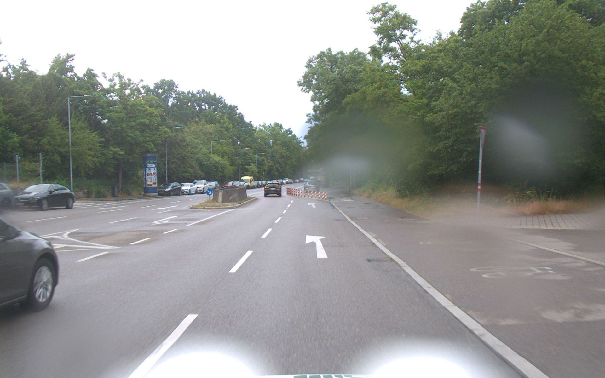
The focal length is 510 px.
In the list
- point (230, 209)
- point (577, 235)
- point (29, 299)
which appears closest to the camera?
point (29, 299)

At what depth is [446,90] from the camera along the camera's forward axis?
21695 millimetres

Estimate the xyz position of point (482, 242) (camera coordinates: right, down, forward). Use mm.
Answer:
(4302, 1318, 12491)

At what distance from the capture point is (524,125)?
20982 millimetres

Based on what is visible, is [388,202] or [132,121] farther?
[132,121]

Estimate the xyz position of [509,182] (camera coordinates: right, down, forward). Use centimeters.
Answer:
(939, -16, 2360)

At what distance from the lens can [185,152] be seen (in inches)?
2896

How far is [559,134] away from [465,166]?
4.42m

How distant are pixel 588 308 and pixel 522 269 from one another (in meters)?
2.56

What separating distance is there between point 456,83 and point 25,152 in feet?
112

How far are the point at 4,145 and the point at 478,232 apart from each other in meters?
36.6

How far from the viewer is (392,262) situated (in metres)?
10.1

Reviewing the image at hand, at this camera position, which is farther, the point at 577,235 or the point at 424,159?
the point at 424,159

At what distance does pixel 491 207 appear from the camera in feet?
67.9

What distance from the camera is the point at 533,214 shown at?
19.8m

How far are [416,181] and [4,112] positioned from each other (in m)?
30.8

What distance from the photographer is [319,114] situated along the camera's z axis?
3138 inches

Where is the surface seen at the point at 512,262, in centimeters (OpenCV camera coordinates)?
(394, 140, 979)

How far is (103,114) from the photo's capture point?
1935 inches

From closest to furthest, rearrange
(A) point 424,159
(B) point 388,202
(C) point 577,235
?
(C) point 577,235 < (A) point 424,159 < (B) point 388,202

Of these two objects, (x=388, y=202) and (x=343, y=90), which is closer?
(x=388, y=202)

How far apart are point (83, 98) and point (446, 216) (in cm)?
3293

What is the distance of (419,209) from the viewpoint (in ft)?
82.9
